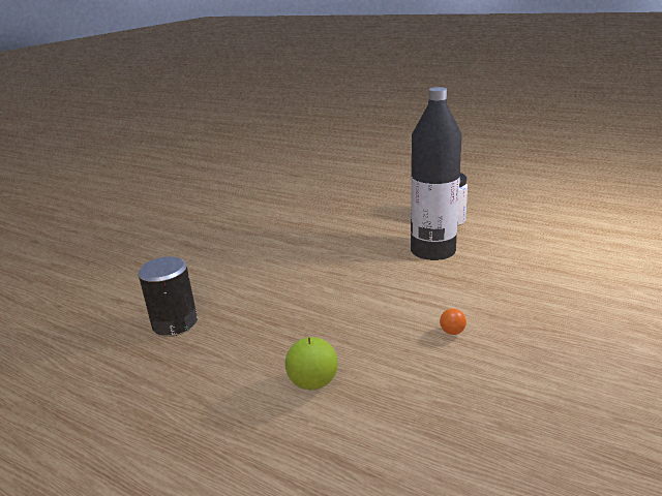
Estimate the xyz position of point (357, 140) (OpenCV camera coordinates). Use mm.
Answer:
(84, -345, 1771)

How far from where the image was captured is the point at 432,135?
3.112 ft

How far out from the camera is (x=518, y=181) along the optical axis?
4.531 feet

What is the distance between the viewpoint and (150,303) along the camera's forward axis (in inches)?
33.82

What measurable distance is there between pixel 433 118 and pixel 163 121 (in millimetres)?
1468

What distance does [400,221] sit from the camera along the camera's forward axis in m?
1.215

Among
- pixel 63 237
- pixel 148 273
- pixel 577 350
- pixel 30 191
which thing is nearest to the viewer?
pixel 577 350

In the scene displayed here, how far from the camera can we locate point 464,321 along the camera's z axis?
2.727 ft

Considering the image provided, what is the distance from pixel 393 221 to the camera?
1217 mm

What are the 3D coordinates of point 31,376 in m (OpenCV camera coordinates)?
(-0.442, 0.190, 0.819)

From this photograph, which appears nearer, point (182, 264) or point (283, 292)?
point (182, 264)

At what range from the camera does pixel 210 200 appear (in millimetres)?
1387

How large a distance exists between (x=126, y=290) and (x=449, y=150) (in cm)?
63.5

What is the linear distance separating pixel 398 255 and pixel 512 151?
0.700m

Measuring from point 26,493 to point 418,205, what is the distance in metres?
0.732

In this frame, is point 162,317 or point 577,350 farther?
point 162,317

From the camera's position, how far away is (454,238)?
3.452 ft
